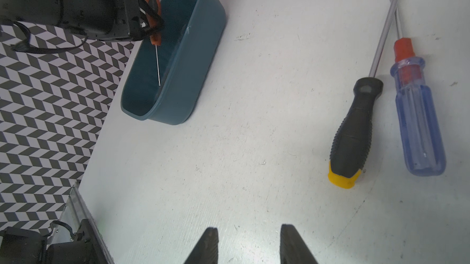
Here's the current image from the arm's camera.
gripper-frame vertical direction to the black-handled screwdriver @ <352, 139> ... up
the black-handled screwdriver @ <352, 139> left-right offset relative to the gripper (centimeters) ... right: 8
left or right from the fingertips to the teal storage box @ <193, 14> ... left
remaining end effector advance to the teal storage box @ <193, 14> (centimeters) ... 23
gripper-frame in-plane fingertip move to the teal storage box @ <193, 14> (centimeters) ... left: 7; up: 11
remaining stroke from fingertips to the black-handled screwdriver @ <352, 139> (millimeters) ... 57
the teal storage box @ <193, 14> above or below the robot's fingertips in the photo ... above
